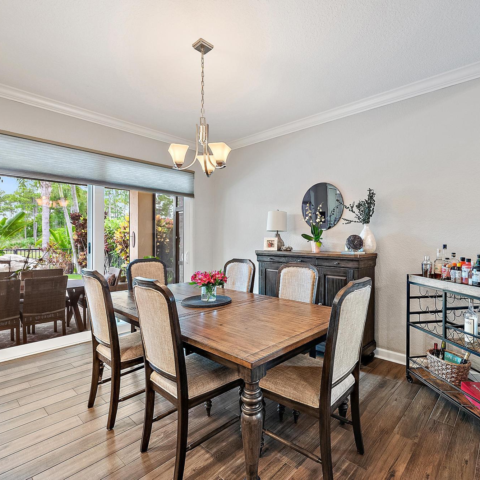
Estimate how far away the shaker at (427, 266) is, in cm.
241.9
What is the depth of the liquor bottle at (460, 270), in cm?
215.0
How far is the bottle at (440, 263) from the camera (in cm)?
239.0
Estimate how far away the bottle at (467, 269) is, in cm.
200.0
